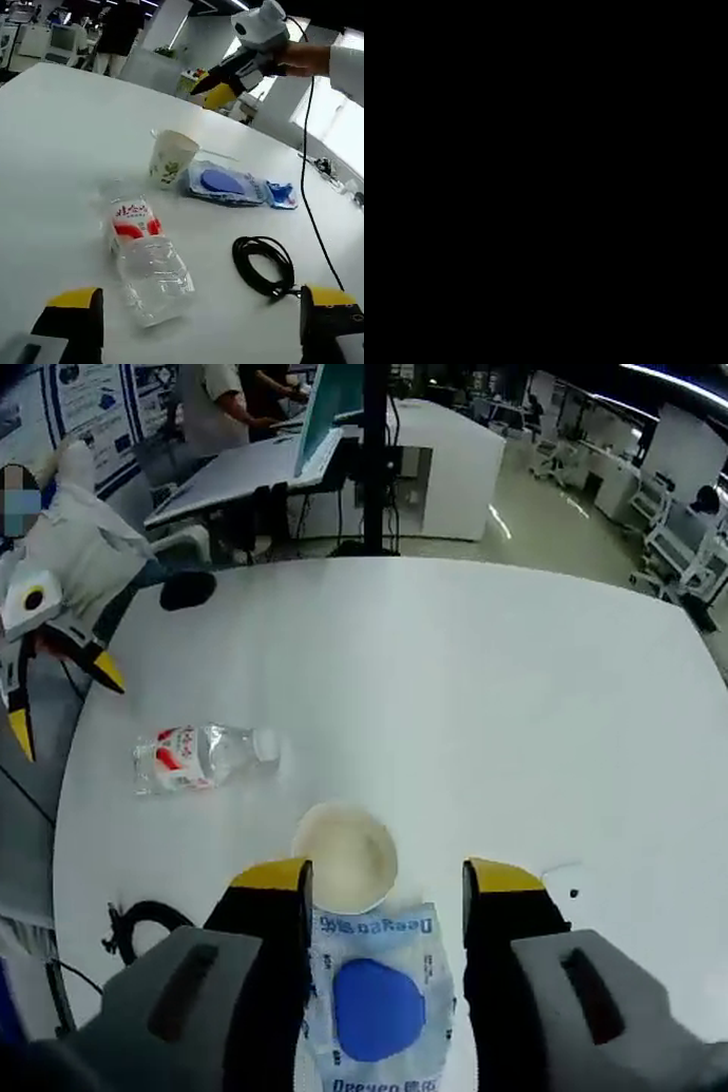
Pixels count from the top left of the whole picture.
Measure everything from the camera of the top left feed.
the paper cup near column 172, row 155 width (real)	57 millimetres
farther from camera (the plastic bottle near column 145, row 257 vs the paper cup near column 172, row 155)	The paper cup
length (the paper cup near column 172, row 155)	93 millimetres
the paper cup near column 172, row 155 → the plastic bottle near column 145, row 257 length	180 millimetres
